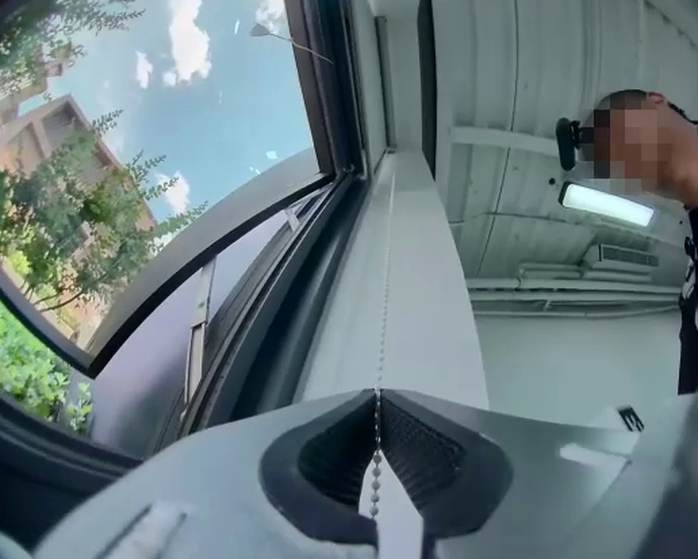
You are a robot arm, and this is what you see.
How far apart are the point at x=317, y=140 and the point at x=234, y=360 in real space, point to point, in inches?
I get 23.7 inches.
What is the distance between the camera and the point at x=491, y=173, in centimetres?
Close to 127.6 centimetres.
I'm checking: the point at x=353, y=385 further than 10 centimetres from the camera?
Yes
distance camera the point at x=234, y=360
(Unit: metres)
Roughly 0.192 metres from the viewpoint.
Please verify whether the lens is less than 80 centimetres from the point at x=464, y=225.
No
